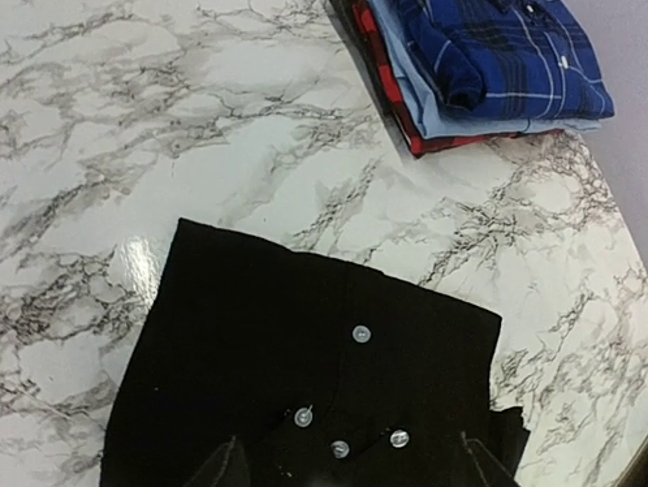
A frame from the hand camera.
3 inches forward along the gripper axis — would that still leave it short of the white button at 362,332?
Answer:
yes
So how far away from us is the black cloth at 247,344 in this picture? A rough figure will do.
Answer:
11 inches
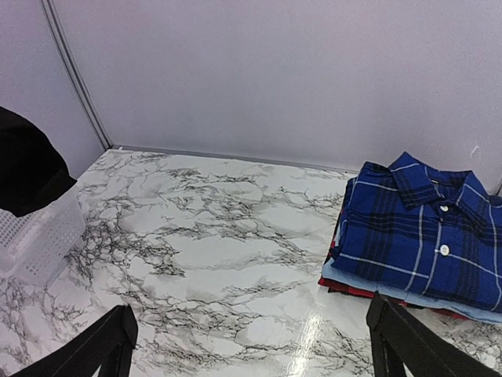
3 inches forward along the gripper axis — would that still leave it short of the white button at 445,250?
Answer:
yes
